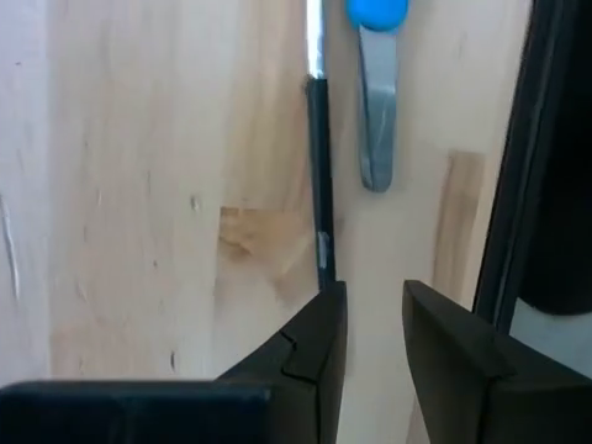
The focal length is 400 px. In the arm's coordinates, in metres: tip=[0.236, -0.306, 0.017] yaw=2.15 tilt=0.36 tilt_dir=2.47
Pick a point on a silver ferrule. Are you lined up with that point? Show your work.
Silver ferrule: at (316, 26)
Going straight down, the gripper lands at: (342, 264)
Offset right in the picture ≈ -0.007 m
Offset up in the picture ≈ 0.073 m
Picture right, in the arm's axes = (cos(yaw), sin(yaw)) = (cos(2.15), sin(2.15)) = (-0.547, 0.837)
Picture up, in the arm's axes = (-sin(yaw), cos(yaw)) = (-0.837, -0.547)
Move = offset right × picture right + offset up × picture up = -0.007 × (-0.547, 0.837) + 0.073 × (-0.837, -0.547) = (-0.057, -0.046) m
Target = tip + move = (0.236, -0.306) + (-0.057, -0.046) = (0.179, -0.352) m
Length of the move = √((-0.057)² + (-0.046)²) = 0.073 m
Lined up (within 0.02 m)? 0.073 ≥ 0.02, so no
